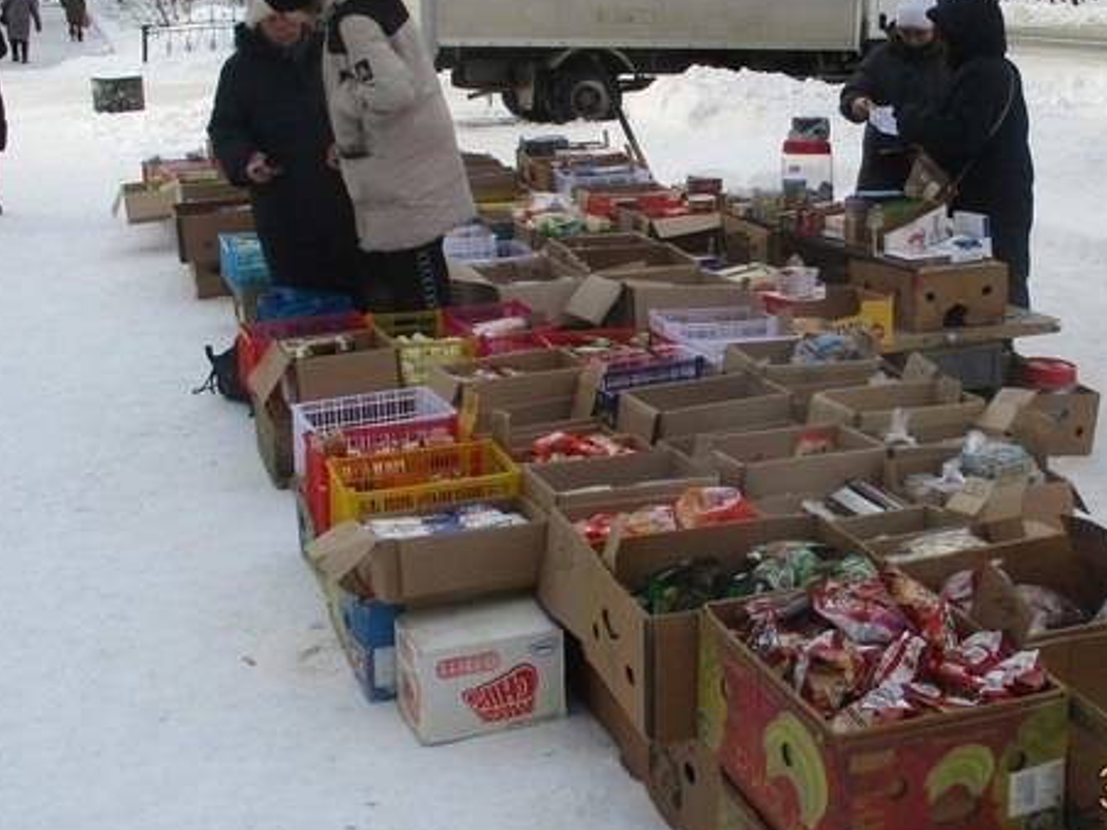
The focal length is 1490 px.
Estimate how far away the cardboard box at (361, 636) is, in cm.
361.1
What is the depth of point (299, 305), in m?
5.879
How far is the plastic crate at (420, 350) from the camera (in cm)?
522.7
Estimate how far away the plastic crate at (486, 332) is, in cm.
566.8
